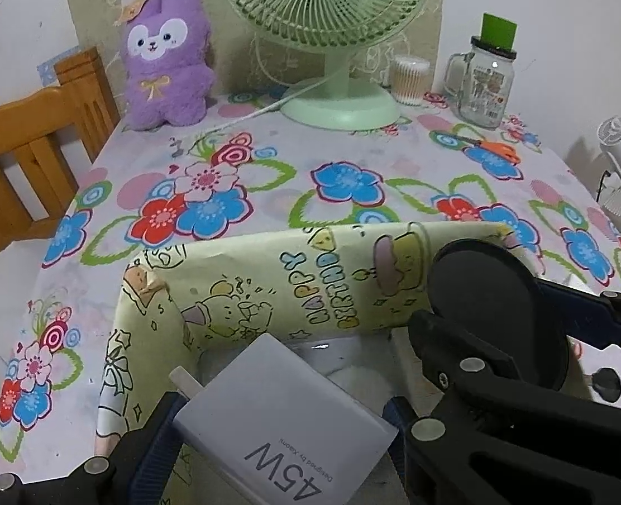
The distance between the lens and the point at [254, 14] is 30 cm.
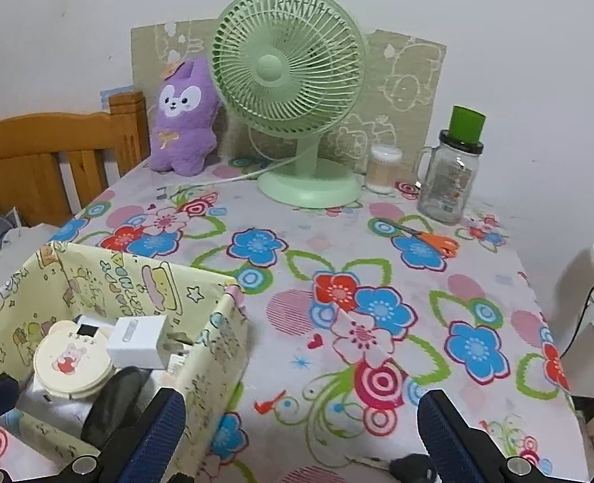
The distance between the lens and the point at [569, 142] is 52 cm.
